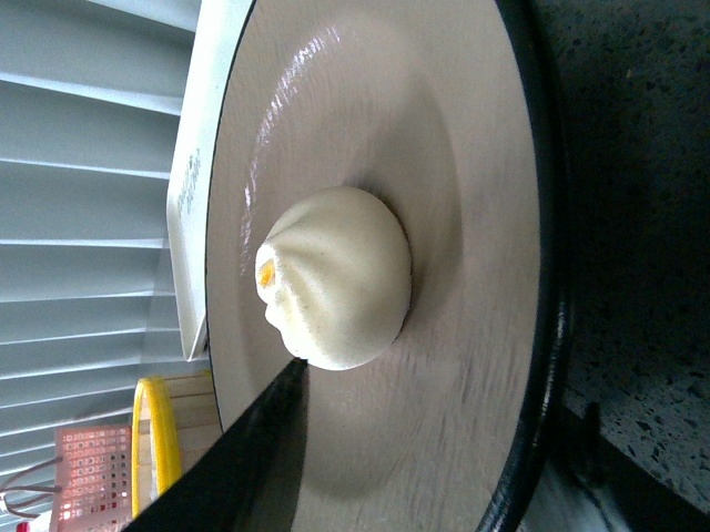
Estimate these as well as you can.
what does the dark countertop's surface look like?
it's speckled, with lots of little dark flecks.

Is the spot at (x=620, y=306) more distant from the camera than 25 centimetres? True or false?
False.

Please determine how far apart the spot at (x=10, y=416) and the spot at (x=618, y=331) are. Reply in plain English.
137.4 centimetres or so.

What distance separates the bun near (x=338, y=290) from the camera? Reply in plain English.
Estimated at 12.1 centimetres.

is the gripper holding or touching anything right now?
a dark finger of the gripper looks to be right up against the white bun, but it doesn't clearly have a grip on it.

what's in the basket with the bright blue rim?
the round container's rim is actually yellow, not blue, and i can't see what's inside it.

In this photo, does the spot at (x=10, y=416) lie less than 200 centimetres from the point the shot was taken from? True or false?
True.

